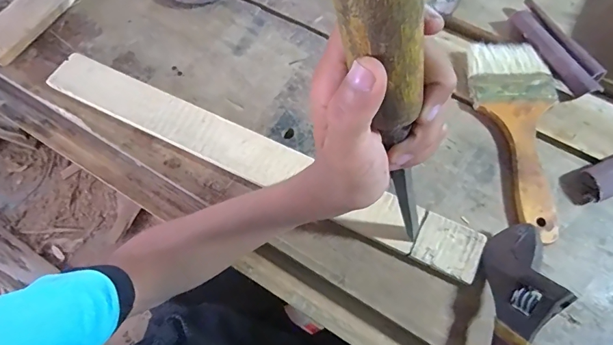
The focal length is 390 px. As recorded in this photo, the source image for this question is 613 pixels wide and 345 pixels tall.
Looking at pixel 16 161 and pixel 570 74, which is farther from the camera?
pixel 16 161

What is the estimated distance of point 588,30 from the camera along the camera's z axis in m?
0.384

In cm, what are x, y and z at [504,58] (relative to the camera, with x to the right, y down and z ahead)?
(18.4, -10.6, 36.1)

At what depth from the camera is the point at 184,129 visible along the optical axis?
1.148 ft

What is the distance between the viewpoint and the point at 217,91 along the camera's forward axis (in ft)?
1.216

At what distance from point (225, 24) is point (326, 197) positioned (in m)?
0.278

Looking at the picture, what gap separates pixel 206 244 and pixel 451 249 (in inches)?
7.31

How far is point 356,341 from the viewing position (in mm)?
308

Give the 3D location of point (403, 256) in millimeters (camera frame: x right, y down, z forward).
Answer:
(78, 67, 309)

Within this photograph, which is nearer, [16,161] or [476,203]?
[476,203]

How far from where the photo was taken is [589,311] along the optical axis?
0.960ft

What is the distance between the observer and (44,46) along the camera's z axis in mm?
399

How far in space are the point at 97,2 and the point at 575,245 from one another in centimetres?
52.0

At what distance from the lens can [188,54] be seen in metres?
0.390

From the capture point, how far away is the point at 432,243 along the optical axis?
304 millimetres

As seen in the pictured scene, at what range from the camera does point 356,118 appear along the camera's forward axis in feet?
0.492

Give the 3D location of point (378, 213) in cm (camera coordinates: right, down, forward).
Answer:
(5.9, 3.3, 31.6)

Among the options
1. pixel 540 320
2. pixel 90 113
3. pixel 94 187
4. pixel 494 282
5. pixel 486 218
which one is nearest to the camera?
pixel 540 320

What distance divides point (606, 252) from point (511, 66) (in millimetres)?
176

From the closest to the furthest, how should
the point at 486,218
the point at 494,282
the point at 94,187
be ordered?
1. the point at 494,282
2. the point at 486,218
3. the point at 94,187

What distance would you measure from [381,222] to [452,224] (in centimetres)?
5.6

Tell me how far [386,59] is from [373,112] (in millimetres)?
21

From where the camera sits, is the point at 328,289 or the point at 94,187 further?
the point at 94,187
